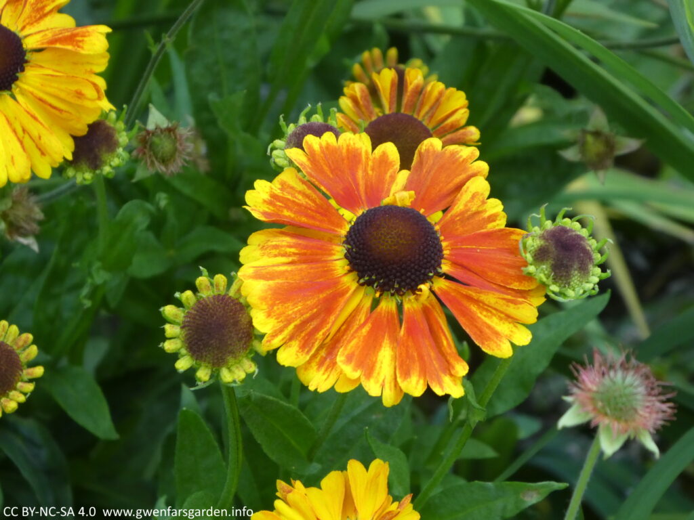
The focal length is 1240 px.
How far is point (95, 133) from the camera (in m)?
0.289
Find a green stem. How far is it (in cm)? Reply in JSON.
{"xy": [461, 439], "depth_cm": 27.1}
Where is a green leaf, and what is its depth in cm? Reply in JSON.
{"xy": [536, 353], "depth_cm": 31.7}
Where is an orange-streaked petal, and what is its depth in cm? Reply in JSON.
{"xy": [300, 313], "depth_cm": 25.8}
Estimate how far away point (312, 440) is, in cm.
29.0
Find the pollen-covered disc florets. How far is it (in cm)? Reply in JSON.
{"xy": [211, 330], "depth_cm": 25.3}
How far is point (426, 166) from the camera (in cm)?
27.7
